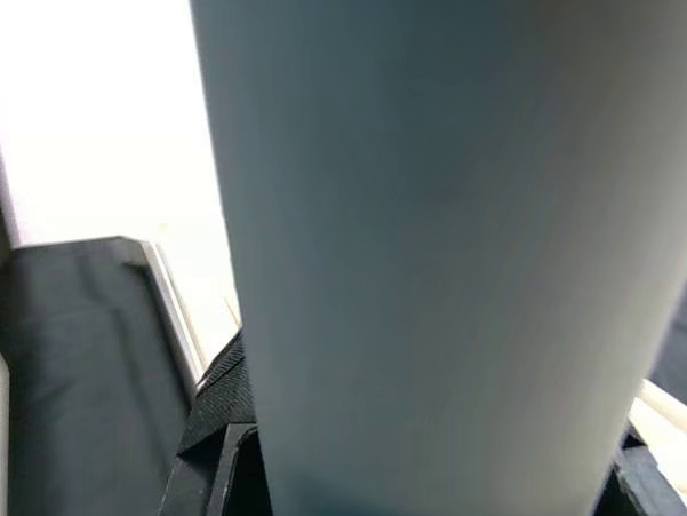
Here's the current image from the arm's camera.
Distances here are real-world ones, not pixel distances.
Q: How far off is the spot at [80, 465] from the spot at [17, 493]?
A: 3.0 cm
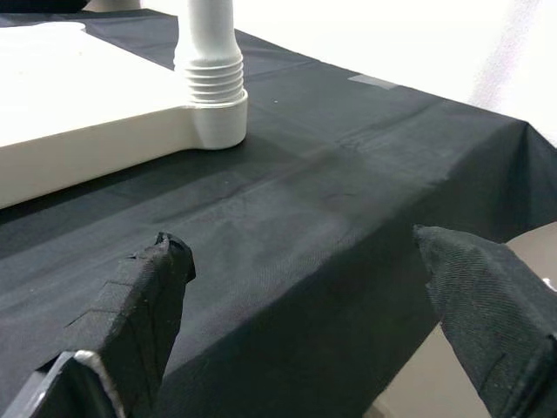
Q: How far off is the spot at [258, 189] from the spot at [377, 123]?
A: 18.3 cm
